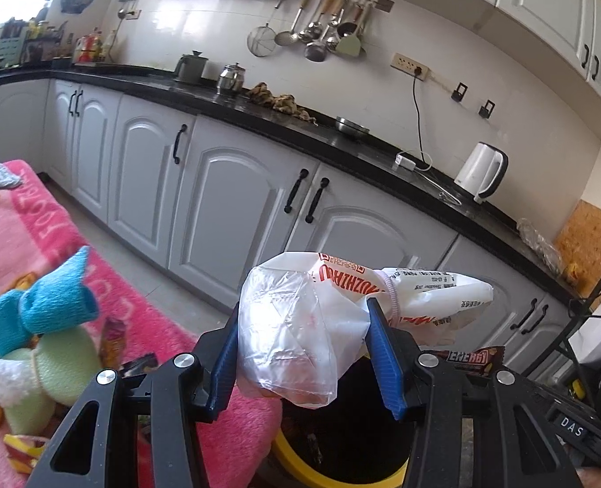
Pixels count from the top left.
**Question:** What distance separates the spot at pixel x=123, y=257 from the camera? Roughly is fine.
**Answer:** 103 cm

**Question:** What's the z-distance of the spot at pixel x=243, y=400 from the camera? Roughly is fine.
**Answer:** 24 cm

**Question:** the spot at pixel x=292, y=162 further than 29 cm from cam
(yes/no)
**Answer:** Yes

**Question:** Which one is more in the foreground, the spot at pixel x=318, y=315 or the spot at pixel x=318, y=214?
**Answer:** The spot at pixel x=318, y=315

